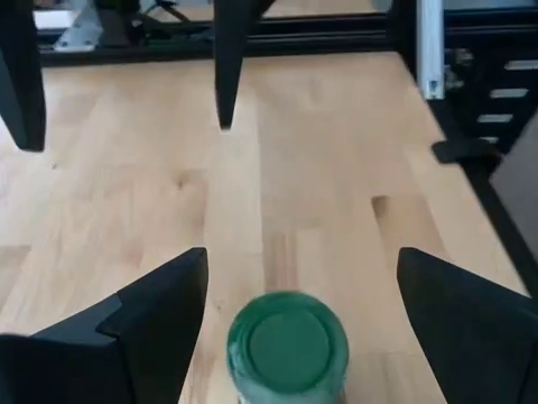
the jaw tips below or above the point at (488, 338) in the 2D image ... above
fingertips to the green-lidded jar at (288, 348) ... 3.8 cm
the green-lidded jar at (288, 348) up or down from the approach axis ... down
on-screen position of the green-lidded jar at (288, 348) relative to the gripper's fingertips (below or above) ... below
